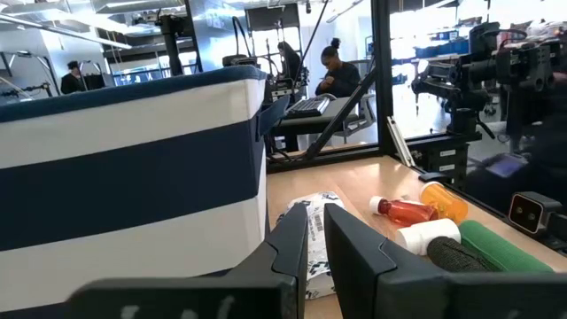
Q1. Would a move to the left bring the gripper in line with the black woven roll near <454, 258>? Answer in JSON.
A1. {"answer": false}

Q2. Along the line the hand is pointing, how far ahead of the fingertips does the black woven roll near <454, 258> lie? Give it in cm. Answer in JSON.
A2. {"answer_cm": 16.3}

